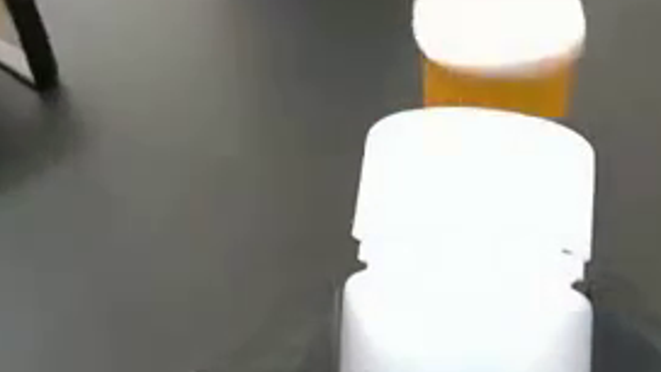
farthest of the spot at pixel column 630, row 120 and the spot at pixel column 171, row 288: the spot at pixel column 630, row 120
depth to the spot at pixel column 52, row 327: 23.3 centimeters
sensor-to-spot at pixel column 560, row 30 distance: 20.3 centimeters
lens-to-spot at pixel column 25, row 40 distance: 31.8 centimeters
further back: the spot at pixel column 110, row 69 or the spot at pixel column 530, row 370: the spot at pixel column 110, row 69
